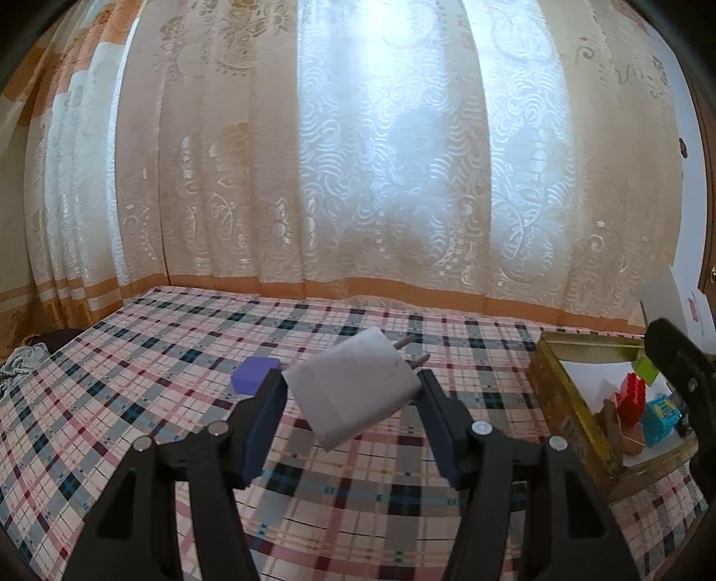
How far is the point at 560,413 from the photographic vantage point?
6.88 inches

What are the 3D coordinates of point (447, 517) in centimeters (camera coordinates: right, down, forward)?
(6.3, 13.7, 13.0)

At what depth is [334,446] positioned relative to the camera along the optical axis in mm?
94

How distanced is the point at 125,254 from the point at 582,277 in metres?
0.876

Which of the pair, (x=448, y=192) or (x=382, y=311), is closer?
(x=448, y=192)

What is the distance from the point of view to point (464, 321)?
1.257 feet

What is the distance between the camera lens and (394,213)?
38.1 centimetres

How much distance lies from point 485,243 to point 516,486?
0.313 meters

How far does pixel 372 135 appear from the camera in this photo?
1.134 feet

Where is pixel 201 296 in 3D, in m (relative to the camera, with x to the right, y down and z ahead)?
(-0.270, -0.016, 0.445)

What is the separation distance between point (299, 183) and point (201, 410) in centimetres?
30.7

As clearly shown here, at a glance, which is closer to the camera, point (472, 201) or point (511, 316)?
point (472, 201)

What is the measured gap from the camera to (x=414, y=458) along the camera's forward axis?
0.179 metres

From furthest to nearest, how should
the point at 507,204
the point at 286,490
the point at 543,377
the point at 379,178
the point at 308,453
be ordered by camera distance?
1. the point at 379,178
2. the point at 507,204
3. the point at 543,377
4. the point at 308,453
5. the point at 286,490

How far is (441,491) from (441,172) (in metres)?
0.352

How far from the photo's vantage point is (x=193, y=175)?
377 millimetres

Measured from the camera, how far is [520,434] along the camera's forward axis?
18.8 cm

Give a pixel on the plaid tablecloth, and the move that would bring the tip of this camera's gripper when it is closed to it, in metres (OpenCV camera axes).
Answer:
(134,402), offset (-0.218, 0.063, 0.070)
